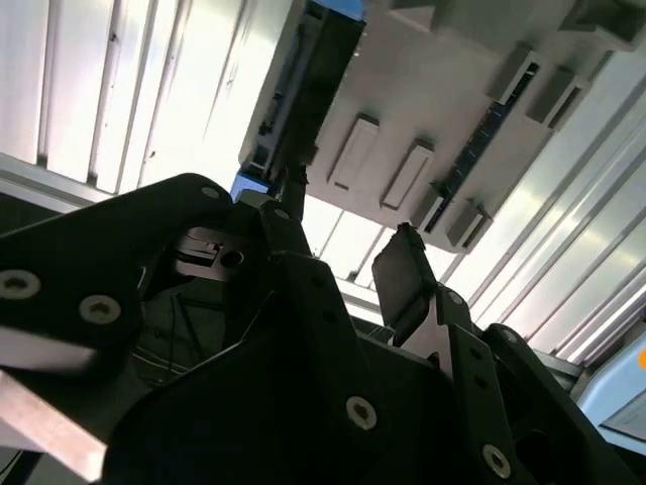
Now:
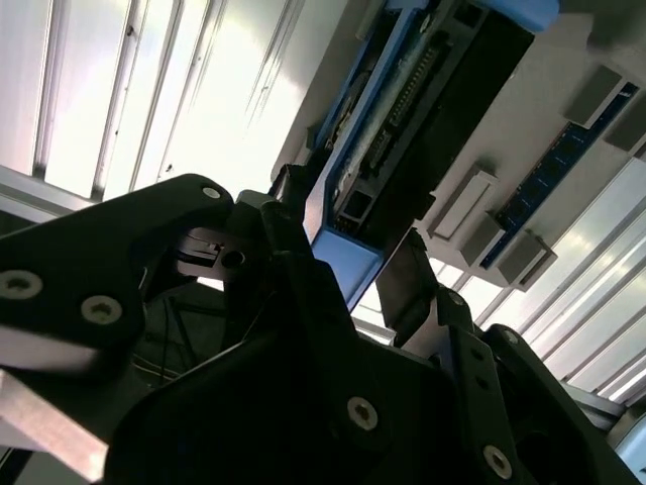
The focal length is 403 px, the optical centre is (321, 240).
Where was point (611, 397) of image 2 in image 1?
[569, 358]
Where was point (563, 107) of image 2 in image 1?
[486, 87]
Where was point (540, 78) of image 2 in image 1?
[463, 62]
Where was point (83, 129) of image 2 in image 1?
[77, 123]
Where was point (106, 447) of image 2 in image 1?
on the gripper
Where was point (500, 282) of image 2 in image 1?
[446, 246]
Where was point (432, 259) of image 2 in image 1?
[388, 229]
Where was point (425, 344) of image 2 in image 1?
on the gripper
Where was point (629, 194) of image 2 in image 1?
[559, 164]
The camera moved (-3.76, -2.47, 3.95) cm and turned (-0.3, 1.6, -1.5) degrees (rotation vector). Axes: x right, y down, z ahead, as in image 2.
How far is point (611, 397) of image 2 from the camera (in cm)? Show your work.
Match in image 1: (569, 358)
Lens distortion: small
Corrected for the turn = (569, 358) rotated by (0.3, -1.6, 1.5) degrees = (550, 360)
Disparity in x = 550 - 611 = -61 px
Pixels from centre = 550 - 321 = 229 px
Depth = (focal length * move right - pixels from centre * move ahead) / disparity = (403 * (-3.76) - 229 * 3.95) / (-61) = (-1515.28 - 904.55) / (-61) = -2419.83 / (-61) = 39.7 cm
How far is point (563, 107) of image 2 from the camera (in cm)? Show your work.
Match in image 1: (486, 87)
Lens distortion: small
Corrected for the turn = (486, 87) rotated by (0.3, -1.6, 1.5) degrees = (477, 90)
Disparity in x = 477 - 563 = -86 px
Pixels from centre = 477 - 321 = 156 px
Depth = (focal length * move right - pixels from centre * move ahead) / disparity = (403 * (-3.76) - 156 * 3.95) / (-86) = (-1515.28 - 616.2) / (-86) = -2131.48 / (-86) = 24.8 cm
